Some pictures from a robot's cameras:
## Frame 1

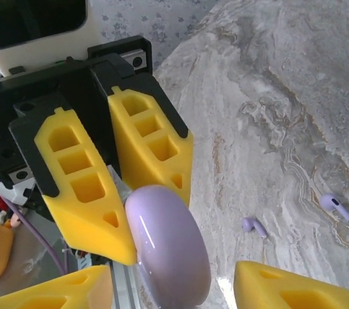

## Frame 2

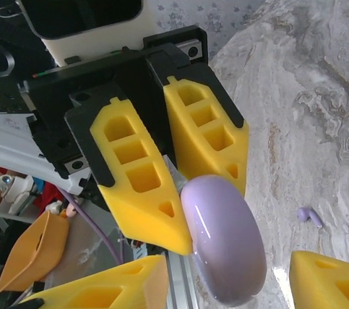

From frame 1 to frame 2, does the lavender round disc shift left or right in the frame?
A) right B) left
A
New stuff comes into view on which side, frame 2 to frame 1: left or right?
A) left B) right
B
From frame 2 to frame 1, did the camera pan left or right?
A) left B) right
B
